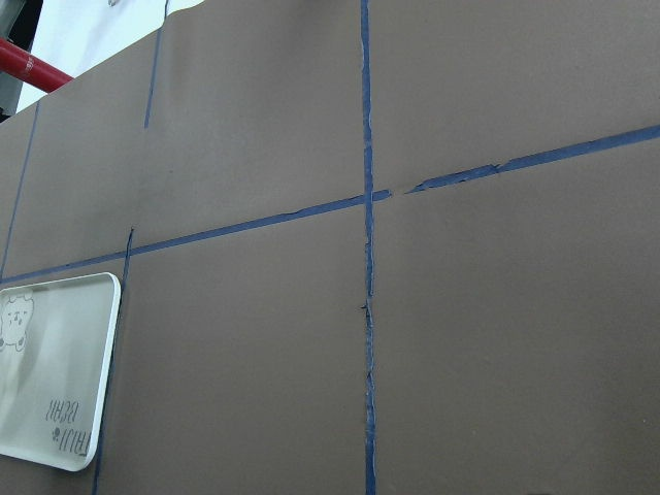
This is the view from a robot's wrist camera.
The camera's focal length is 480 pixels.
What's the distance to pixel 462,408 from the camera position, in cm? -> 38.4 cm
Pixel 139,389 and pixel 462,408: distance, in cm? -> 41.7 cm
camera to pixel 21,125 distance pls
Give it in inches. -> 41.3 in
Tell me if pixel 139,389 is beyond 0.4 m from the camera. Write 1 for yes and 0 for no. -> 1
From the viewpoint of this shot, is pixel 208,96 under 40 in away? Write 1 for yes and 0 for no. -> 1
